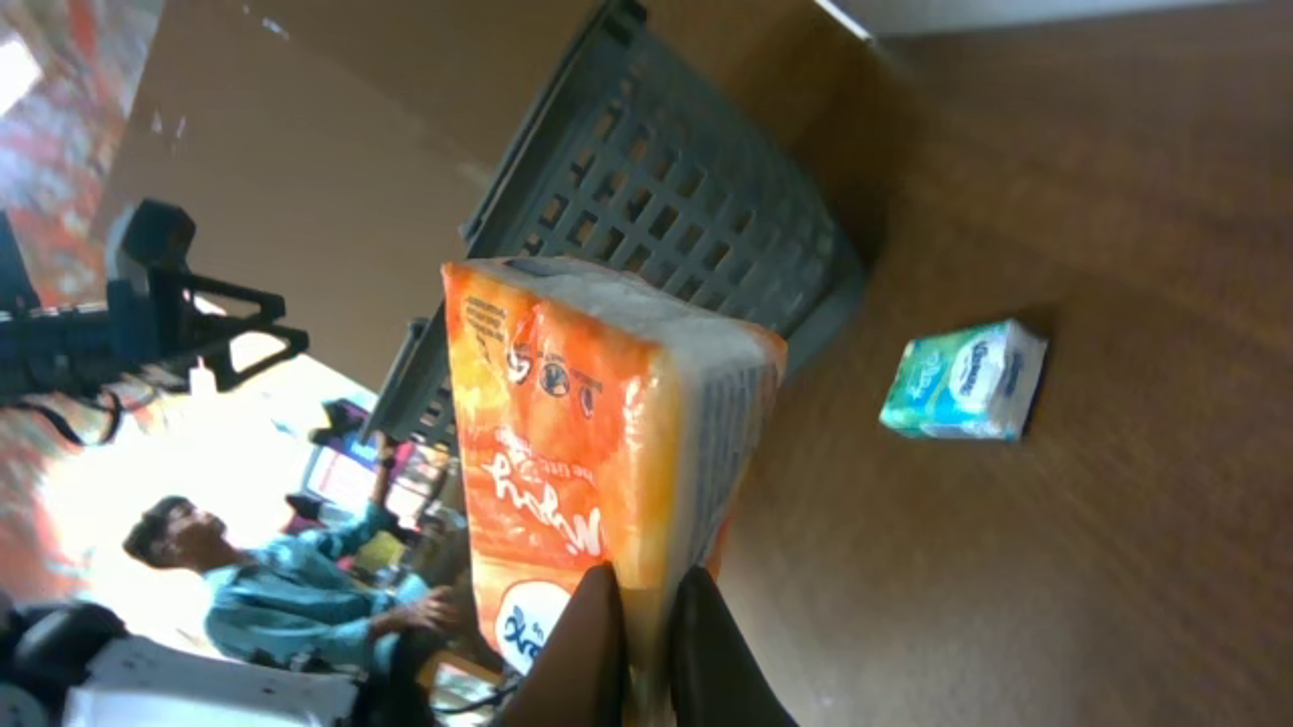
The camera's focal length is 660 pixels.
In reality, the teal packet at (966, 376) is 7.1cm wide.
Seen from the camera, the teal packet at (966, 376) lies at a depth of 32.4cm.
